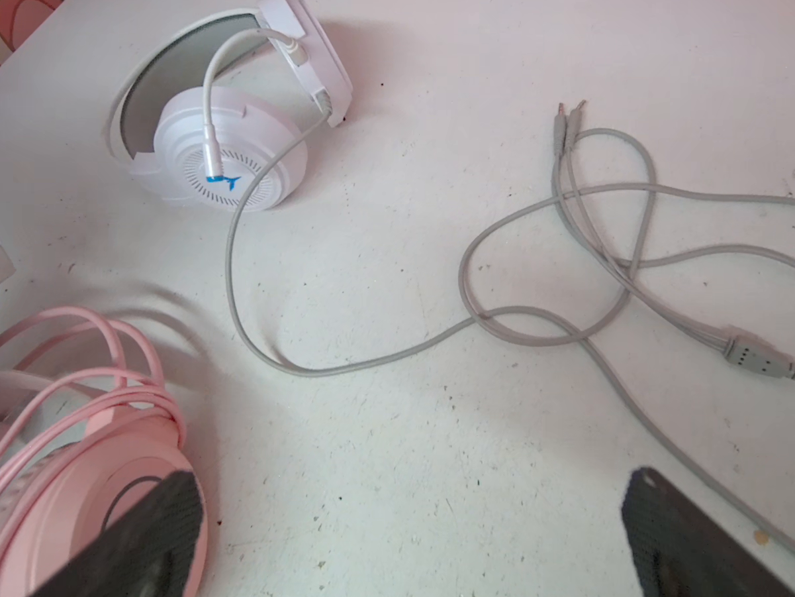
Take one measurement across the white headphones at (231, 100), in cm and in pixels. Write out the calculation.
Actual size ≈ 16.7 cm
Edge pixels: (137, 179), (320, 26)
Size in pixels = √((320 - 137)² + (179 - 26)²) = 239 px
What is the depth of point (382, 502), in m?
0.247
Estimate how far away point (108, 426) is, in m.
0.223
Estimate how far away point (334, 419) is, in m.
0.273
